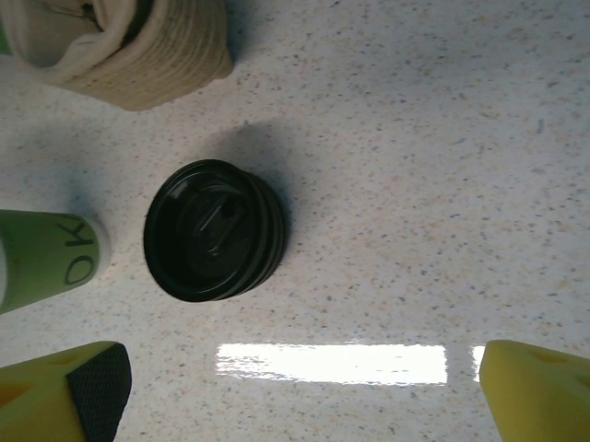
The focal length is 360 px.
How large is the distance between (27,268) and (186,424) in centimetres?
18.1

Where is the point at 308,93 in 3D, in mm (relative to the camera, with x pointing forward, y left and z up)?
(254, -8, 93)

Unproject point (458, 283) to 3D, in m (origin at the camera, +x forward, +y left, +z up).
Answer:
(0.229, -0.103, -0.037)

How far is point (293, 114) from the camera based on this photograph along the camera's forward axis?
25.9 cm

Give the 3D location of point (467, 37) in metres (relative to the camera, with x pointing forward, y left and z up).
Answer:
(0.218, -0.104, 0.114)

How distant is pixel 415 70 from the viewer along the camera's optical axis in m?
0.229

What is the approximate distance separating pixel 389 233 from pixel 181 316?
187 mm

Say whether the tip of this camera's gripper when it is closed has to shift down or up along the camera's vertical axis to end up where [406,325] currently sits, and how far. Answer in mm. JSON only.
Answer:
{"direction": "down", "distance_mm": 33}

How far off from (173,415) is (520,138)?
1.123 ft

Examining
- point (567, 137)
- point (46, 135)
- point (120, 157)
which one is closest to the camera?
point (567, 137)

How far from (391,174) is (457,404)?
15.7 centimetres

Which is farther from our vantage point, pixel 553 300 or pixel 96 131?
pixel 96 131

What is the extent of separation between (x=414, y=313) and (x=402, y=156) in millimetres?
105

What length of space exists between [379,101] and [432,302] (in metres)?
0.137

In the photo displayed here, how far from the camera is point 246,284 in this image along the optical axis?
0.223 meters

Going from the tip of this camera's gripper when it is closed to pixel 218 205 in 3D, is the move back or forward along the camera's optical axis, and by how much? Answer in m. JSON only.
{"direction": "forward", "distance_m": 0.144}

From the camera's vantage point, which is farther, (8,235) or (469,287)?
(8,235)

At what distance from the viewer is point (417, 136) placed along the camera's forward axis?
0.760 ft

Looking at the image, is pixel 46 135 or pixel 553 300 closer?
pixel 553 300

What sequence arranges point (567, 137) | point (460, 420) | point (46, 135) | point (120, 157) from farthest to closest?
point (46, 135) > point (120, 157) > point (460, 420) > point (567, 137)

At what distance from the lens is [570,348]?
0.210 m

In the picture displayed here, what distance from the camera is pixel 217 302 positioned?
293 mm

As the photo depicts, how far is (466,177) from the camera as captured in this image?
0.223m

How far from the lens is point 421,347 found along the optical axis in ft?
0.784

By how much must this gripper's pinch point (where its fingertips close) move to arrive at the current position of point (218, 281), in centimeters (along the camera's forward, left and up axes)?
(12.3, 4.8, 0.1)

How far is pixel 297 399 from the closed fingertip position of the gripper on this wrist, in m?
0.205

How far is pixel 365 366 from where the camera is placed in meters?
0.253
